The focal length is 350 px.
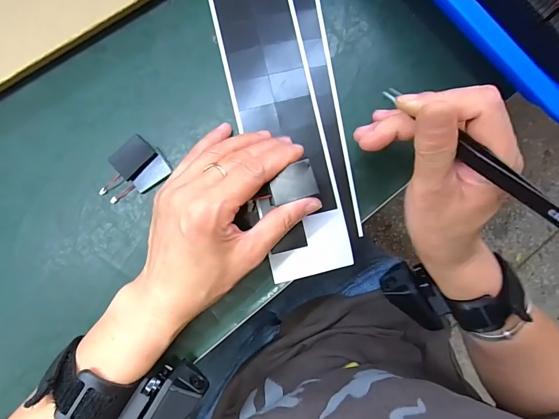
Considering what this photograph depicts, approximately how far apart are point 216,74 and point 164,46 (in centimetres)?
4.7

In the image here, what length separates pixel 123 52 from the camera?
280 millimetres

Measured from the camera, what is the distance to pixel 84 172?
0.907ft

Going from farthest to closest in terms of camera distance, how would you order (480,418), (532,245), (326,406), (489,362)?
(532,245)
(489,362)
(326,406)
(480,418)

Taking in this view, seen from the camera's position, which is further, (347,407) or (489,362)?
(489,362)

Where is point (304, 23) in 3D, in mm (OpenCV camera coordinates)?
(21, -151, 282)

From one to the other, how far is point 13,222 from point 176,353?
0.538 feet

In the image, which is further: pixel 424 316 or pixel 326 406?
pixel 424 316

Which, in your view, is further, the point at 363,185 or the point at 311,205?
the point at 363,185

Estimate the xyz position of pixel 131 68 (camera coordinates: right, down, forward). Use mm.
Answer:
(-119, -113, 279)

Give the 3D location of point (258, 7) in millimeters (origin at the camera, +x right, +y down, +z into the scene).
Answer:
(-17, -164, 281)

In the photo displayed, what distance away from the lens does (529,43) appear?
27.5 cm

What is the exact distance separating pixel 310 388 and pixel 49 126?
11.97 inches

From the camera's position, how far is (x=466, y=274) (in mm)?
244

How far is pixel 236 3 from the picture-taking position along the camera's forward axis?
0.921 ft

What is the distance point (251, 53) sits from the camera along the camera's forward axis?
0.279 m

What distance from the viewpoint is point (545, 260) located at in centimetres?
103.4

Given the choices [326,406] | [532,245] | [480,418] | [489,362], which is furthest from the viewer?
[532,245]

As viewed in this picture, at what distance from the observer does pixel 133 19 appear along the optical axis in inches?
11.15

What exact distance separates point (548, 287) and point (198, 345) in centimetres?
112.5

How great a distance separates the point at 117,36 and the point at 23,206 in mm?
155

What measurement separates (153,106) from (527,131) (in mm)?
1135

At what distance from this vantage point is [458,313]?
0.876 ft
